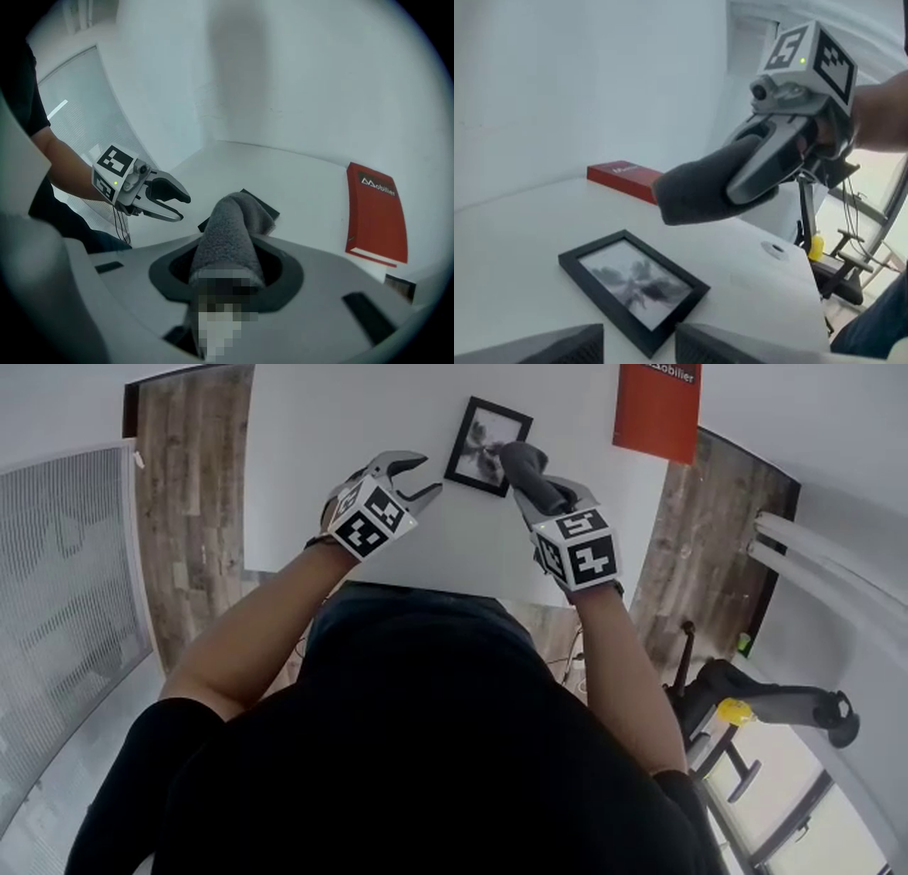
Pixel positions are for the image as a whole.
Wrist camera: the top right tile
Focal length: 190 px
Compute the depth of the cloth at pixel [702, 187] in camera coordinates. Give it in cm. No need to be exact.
Roughly 18 cm from the viewpoint.
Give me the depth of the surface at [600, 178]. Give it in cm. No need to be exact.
The camera is 47 cm from the surface at [600, 178].
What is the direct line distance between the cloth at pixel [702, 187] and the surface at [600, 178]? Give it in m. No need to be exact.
Somewhere around 0.37 m.
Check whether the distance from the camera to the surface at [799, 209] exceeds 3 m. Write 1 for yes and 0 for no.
0
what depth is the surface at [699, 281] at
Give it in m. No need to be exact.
Its depth is about 0.21 m.
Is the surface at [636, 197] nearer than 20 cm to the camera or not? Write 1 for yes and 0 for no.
0
